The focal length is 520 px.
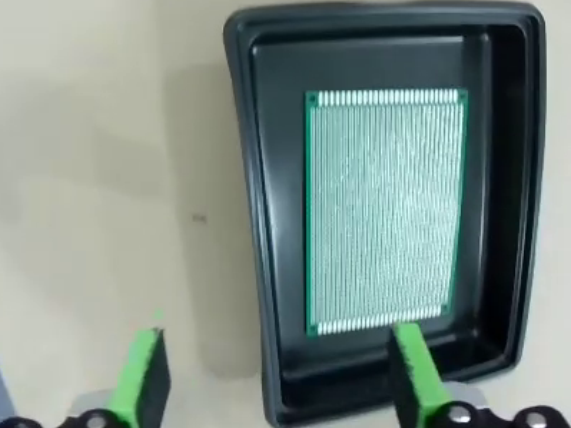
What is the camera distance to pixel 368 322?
0.260 metres

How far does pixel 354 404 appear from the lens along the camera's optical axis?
0.797 ft

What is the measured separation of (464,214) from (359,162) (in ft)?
0.213

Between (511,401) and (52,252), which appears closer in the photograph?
(52,252)

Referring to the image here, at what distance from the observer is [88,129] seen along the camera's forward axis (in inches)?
7.96

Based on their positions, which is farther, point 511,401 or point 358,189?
point 511,401

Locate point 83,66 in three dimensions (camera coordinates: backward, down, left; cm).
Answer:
(-19.3, -5.9, 8.2)

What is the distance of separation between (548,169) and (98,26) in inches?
9.26

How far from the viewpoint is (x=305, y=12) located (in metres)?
0.175

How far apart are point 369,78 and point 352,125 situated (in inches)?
0.87

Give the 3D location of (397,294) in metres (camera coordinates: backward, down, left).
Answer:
(-0.259, 0.041, -0.057)

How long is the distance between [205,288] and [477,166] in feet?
0.474

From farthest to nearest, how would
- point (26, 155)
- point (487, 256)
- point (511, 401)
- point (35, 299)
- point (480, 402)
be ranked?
point (511, 401) > point (487, 256) > point (35, 299) > point (26, 155) > point (480, 402)

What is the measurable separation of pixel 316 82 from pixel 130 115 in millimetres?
79

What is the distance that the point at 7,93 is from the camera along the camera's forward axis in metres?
0.190

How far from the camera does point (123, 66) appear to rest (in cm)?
19.7

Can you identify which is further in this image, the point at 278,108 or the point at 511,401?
the point at 511,401

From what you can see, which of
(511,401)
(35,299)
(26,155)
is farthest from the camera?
(511,401)

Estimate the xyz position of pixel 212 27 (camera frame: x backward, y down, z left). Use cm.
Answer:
(-19.9, -7.6, 3.0)

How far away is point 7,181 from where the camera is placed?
0.662ft

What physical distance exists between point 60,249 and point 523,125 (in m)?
0.216

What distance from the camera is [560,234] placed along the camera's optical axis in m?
0.272

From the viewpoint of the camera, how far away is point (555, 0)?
224mm
